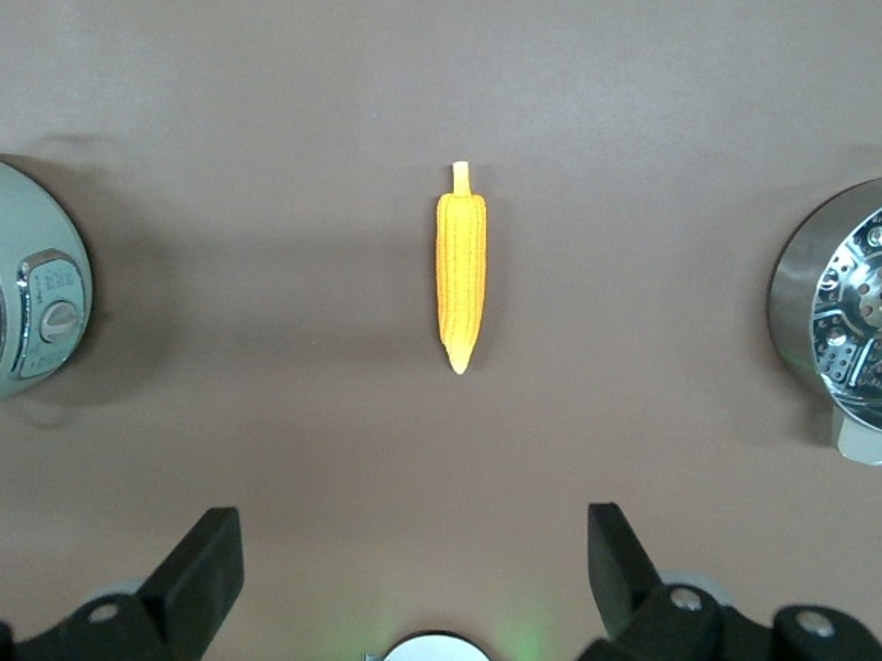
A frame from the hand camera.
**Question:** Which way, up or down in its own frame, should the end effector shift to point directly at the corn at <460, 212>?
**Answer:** up

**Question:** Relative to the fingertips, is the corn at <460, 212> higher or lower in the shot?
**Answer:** higher

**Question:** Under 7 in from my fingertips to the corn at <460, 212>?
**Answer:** no

